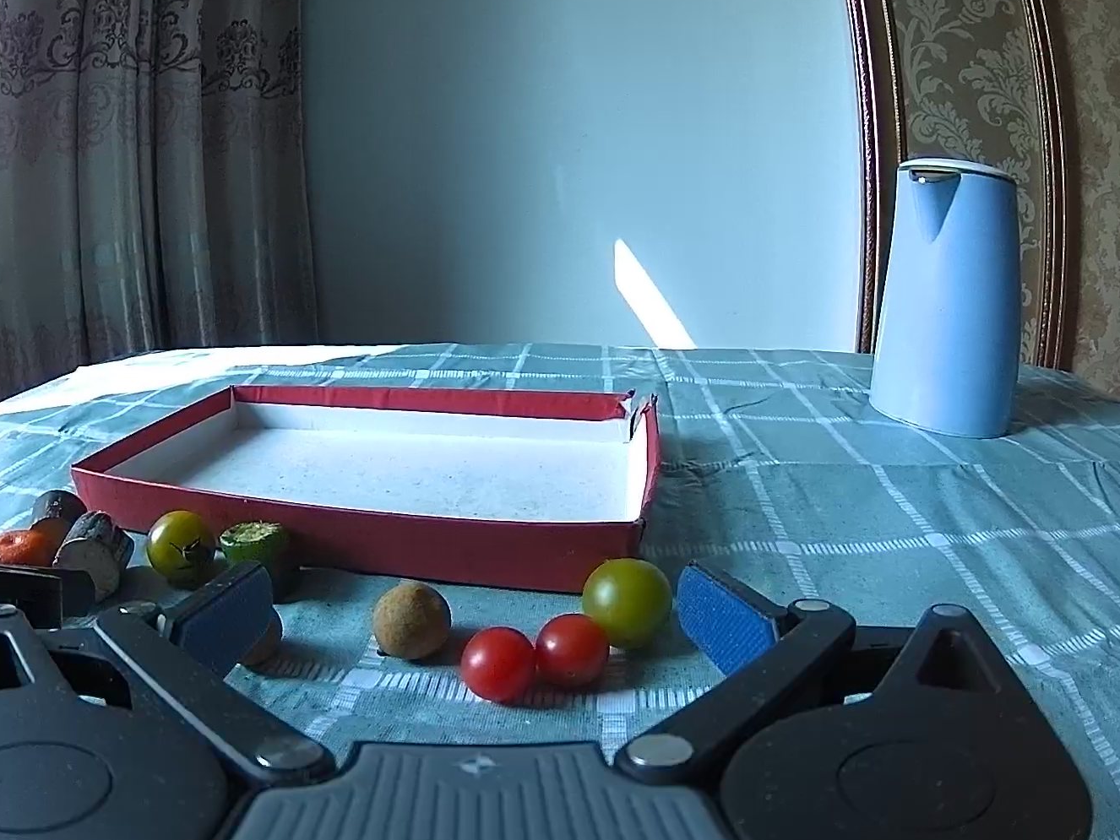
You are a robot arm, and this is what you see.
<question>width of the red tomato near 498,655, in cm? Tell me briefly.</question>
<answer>For the red tomato near 498,655, the width is 2.4 centimeters.</answer>
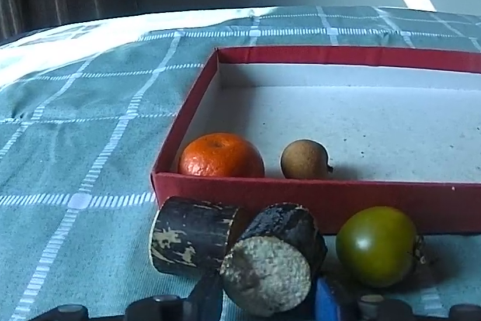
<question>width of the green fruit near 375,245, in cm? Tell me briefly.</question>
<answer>For the green fruit near 375,245, the width is 3.3 centimeters.</answer>
